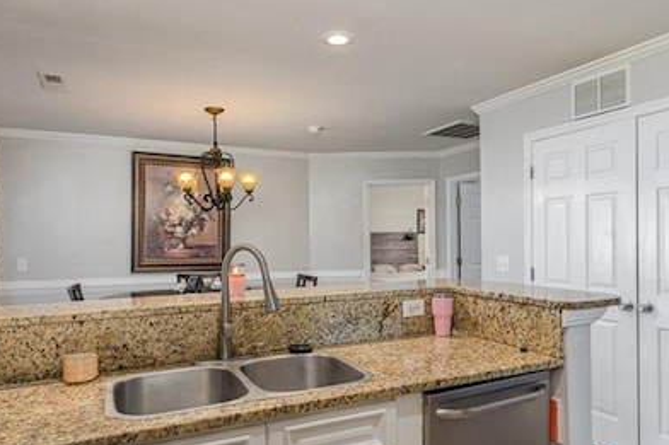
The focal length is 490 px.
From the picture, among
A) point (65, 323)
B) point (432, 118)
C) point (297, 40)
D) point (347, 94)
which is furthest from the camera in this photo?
point (432, 118)

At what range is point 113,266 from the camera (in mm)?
5008

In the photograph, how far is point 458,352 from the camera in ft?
6.22

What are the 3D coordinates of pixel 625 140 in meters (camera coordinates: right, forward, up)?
(1.70, 2.84, 0.47)

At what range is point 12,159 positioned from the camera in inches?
184

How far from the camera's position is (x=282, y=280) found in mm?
5837

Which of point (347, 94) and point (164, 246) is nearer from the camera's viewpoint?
point (347, 94)

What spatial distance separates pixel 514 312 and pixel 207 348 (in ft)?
4.02

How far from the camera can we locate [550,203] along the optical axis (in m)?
3.32

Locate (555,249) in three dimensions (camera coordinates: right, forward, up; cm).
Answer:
(149, 326, -19)

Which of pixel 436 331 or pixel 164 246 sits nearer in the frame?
pixel 436 331

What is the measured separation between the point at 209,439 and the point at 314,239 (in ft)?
15.5

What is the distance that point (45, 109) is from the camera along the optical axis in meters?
4.01

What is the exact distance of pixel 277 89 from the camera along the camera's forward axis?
3.50 m

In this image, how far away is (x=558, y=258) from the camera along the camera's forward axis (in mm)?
3231

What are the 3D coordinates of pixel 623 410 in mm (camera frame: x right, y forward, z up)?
(1704, 2794, -1107)

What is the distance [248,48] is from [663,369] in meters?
2.87

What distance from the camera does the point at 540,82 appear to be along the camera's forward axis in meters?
3.33

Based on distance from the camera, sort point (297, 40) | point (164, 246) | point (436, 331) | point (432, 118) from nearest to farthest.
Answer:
point (436, 331)
point (297, 40)
point (432, 118)
point (164, 246)

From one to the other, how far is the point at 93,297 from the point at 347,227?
9.44ft

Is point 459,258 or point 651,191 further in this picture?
point 459,258

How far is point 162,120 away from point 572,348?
3.75 m

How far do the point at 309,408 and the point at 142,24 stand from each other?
6.68ft
